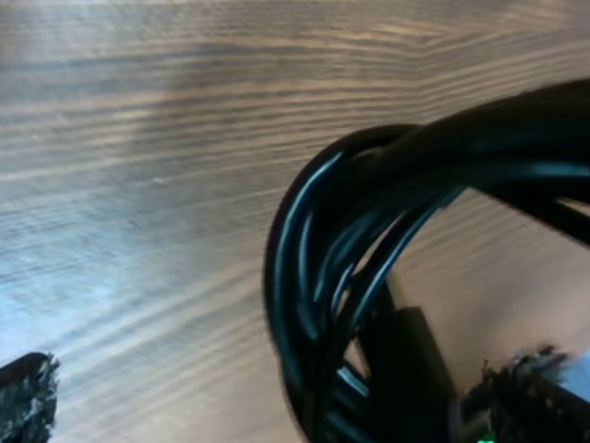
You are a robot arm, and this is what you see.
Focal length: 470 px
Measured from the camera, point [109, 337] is 18.8 centimetres away.
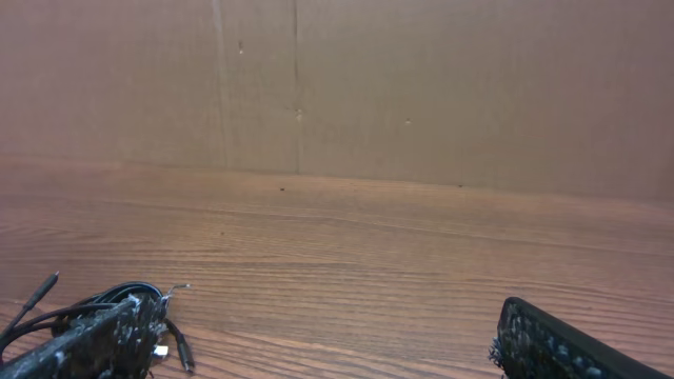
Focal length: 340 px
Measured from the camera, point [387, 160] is 62.1 centimetres away.
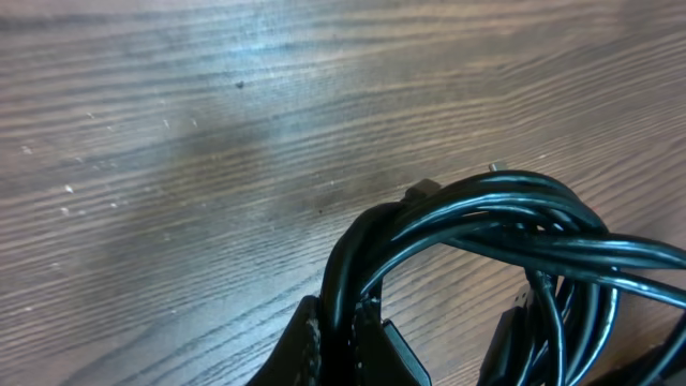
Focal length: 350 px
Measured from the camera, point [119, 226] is 17.3 centimetres away.
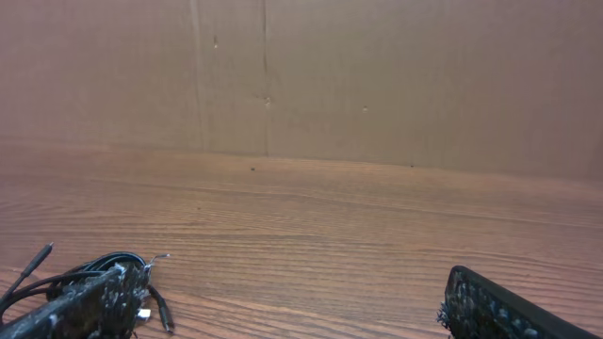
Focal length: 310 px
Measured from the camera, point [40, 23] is 62.7 centimetres away.
